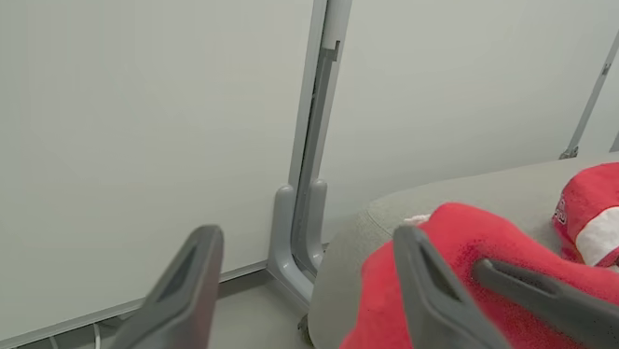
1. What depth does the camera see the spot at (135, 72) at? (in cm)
roughly 59.3 centimetres
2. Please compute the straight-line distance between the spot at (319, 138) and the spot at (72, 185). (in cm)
roughly 40.7 centimetres
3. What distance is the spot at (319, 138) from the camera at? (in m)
roughly 0.828 metres
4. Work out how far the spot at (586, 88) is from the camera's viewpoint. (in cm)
roughly 136.1 centimetres
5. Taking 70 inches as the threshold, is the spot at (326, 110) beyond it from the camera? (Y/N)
N
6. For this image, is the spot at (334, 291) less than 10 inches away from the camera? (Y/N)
N
